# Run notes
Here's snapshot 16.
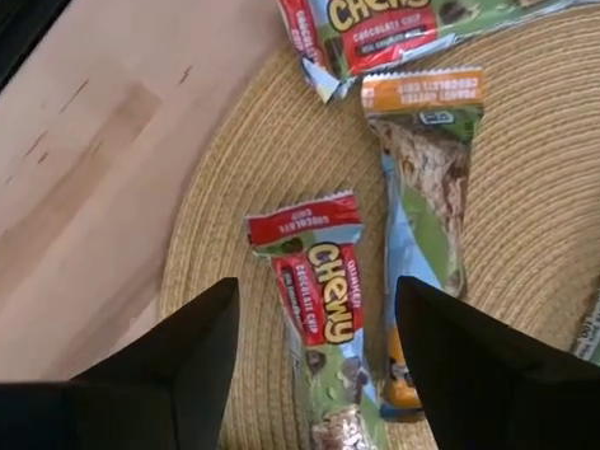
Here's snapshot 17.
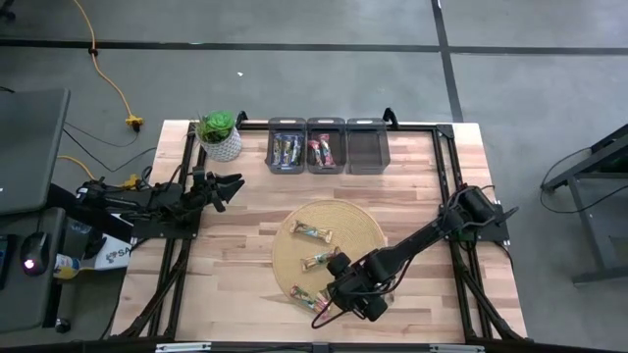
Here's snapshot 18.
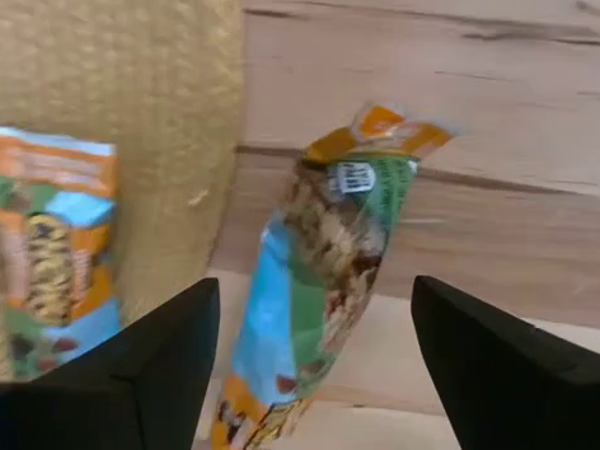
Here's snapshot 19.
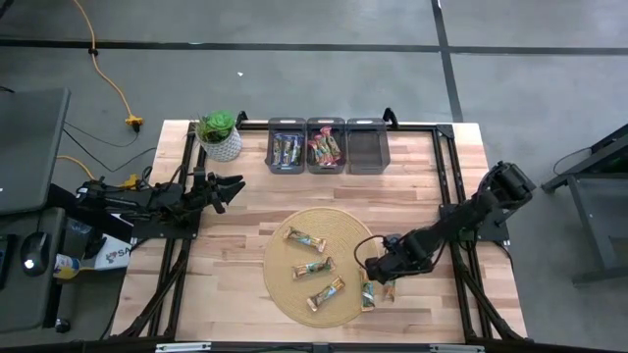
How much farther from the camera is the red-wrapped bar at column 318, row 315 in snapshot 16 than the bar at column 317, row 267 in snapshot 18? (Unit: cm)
4.7 cm.
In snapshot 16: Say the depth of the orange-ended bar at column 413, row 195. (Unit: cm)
About 14.4 cm.
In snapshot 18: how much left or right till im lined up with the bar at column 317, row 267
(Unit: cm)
0.1 cm left.
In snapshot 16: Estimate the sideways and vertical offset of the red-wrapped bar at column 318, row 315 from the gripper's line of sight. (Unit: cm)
0.4 cm right; 2.8 cm down.
